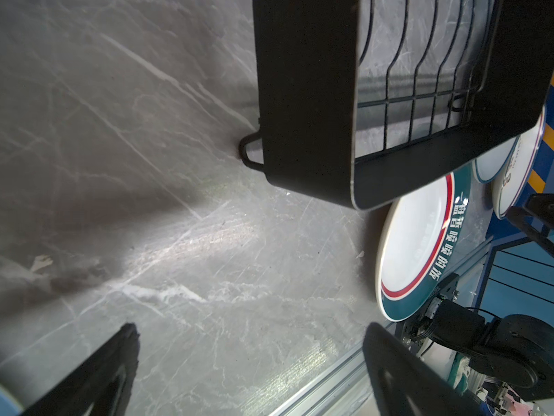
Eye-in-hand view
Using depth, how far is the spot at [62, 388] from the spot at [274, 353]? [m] 0.174 m.
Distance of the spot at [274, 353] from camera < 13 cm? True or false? False.
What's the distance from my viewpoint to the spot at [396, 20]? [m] 0.191 m.
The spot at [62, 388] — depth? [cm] 5.7 cm.
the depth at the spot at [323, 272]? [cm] 21.8 cm.
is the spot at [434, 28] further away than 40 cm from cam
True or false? False.
